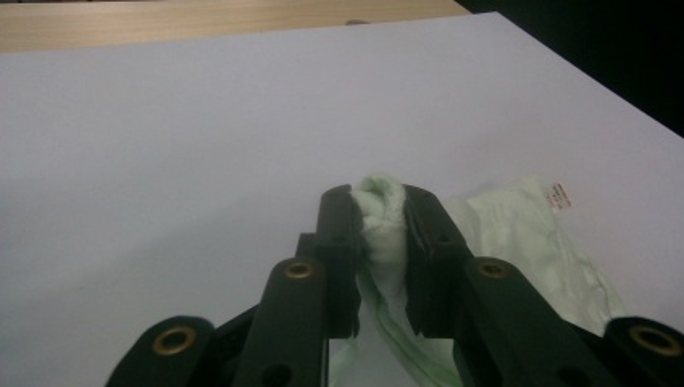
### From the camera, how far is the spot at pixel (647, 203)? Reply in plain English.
The camera sees the spot at pixel (647, 203) at a depth of 0.314 metres.

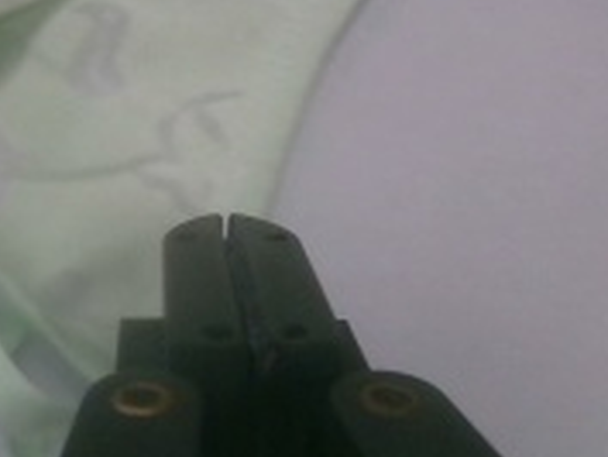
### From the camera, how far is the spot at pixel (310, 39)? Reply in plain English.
The camera sees the spot at pixel (310, 39) at a depth of 0.132 metres.

